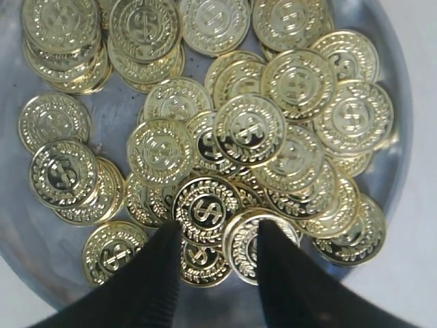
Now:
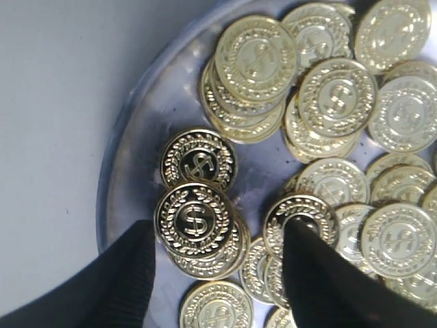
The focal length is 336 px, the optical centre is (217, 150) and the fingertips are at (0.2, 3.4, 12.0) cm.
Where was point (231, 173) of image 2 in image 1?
[84, 123]
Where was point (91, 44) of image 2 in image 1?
out of view
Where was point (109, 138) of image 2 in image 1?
out of view
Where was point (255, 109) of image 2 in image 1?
[77, 58]
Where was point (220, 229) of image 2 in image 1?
[87, 174]
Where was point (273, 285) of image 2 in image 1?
[158, 210]
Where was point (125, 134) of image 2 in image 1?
out of view
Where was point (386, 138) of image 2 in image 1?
[206, 44]
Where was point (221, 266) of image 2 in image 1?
[102, 207]
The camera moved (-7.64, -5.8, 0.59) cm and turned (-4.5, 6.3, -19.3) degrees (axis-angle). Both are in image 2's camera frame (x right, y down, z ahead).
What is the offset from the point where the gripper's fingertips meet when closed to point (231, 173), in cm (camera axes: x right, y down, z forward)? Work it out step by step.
In image 1: (84, 123)
Lens distortion: small
With the camera's turn undone = (84, 123) rotated by (4.5, -6.3, 19.3) degrees = (60, 43)
Disparity in x = 60 - 231 = -171 px
Pixels from centre = 60 - 217 = -157 px
Depth = (focal length * move right - pixels from centre * move ahead) / disparity = (336 * (-7.64) - (-157) * 0.59) / (-171) = (-2567.04 - (-92.63)) / (-171) = -2474.41 / (-171) = 14.5 cm
Right of the camera = (x - centre x) * depth / focal length = (231 - 217) * 14.5 / 336 = 0.6 cm
Down from the camera = (y - centre y) * depth / focal length = (173 - 150) * 14.5 / 336 = 1.0 cm
Offset = (right, down, depth) - fingertips = (0.6, 1.0, 14.5) - (0.2, 3.4, 12.0) = (0.4, -2.4, 2.5) cm
Between the fingers? no
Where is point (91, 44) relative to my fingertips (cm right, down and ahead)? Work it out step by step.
In image 1: out of view, so can't triangulate
Depth by eye ≈ 13.7 cm
Right of the camera = (x - centre x) * depth / focal length = (91 - 217) * 13.7 / 336 = -5.1 cm
Down from the camera = (y - centre y) * depth / focal length = (44 - 150) * 13.7 / 336 = -4.3 cm
Offset = (right, down, depth) - fingertips = (-5.1, -4.3, 13.7) - (0.2, 3.4, 12.0) = (-5.3, -7.7, 1.7) cm
Between the fingers? no
